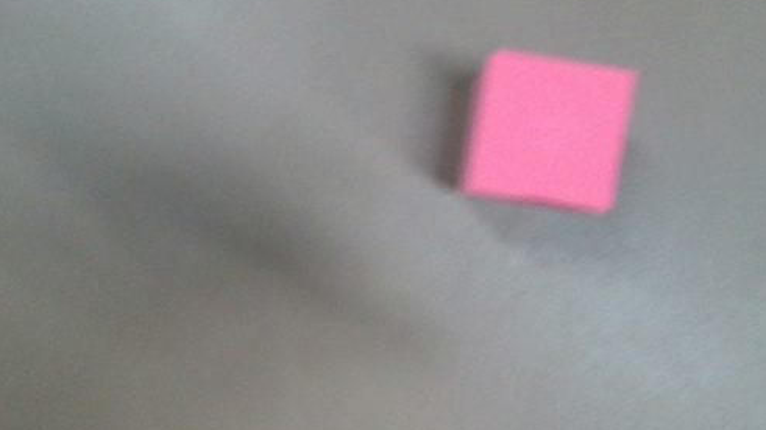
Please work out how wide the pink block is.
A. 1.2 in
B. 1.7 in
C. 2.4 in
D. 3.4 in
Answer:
C.
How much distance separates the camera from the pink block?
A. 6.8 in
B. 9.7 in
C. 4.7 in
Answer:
B.
